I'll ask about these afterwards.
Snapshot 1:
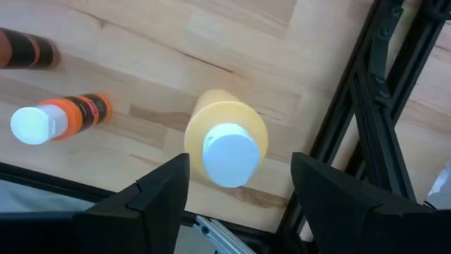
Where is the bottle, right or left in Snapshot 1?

left

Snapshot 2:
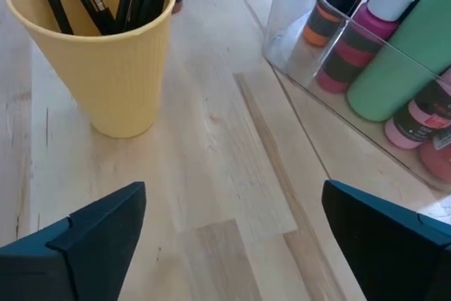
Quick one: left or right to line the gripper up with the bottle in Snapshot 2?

right

